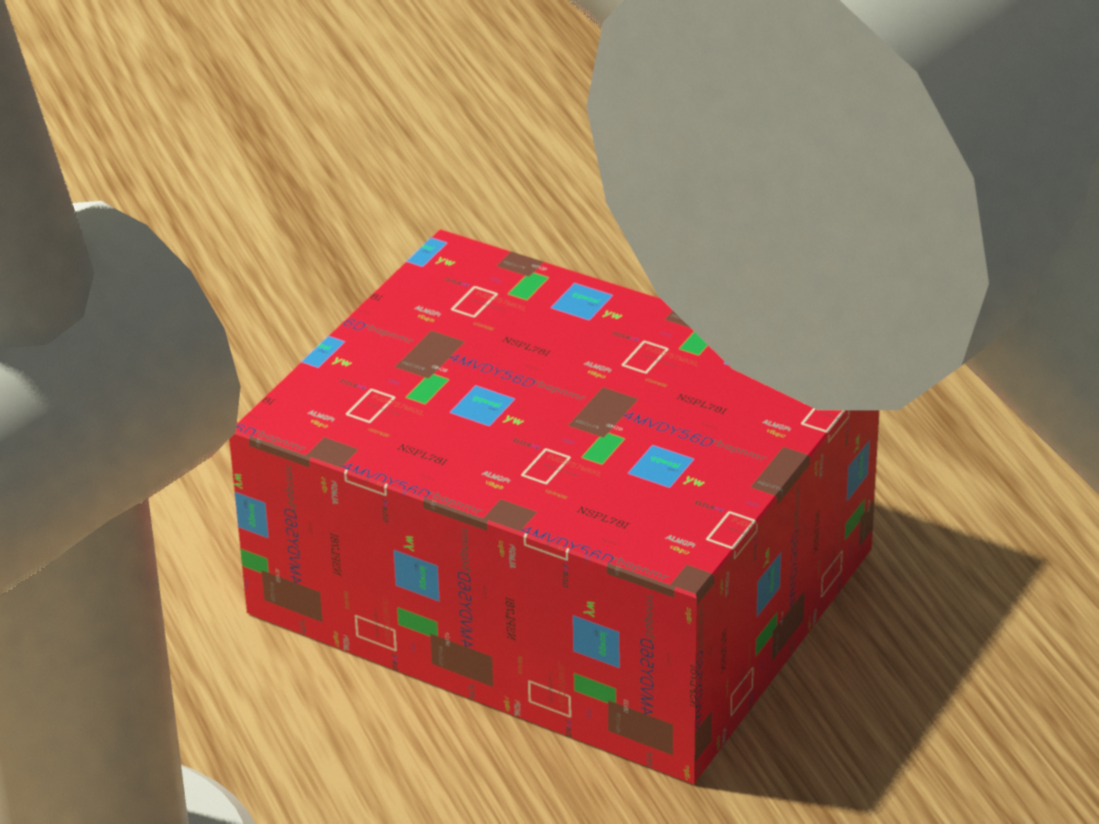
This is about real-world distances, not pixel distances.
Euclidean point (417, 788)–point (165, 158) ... 36.1 cm
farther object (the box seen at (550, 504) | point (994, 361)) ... the box seen at (550, 504)
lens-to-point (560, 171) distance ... 121.0 cm
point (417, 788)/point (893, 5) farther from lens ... point (417, 788)
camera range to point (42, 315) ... 74.6 cm
